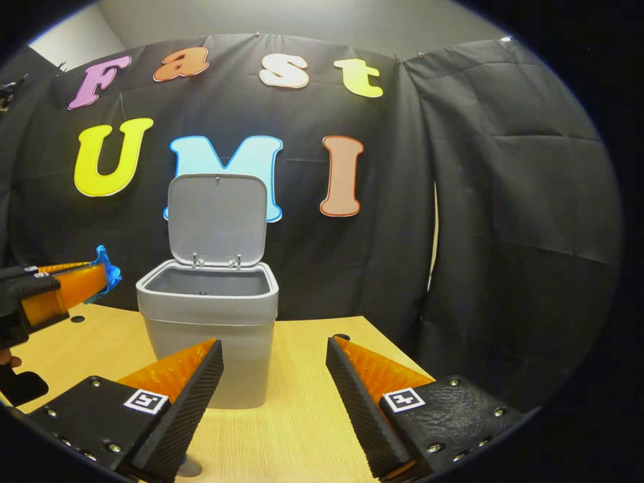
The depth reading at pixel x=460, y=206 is 67 cm.
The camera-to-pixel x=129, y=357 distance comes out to 33 cm.
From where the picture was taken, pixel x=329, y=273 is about 77 cm away.
